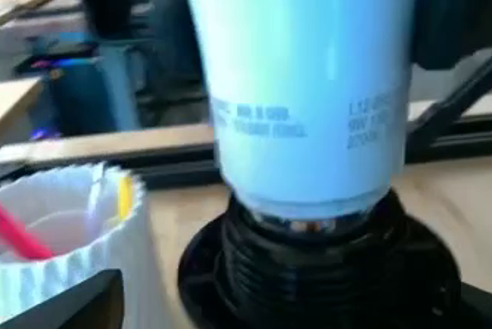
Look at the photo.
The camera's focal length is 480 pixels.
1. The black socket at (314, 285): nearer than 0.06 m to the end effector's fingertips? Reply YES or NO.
YES
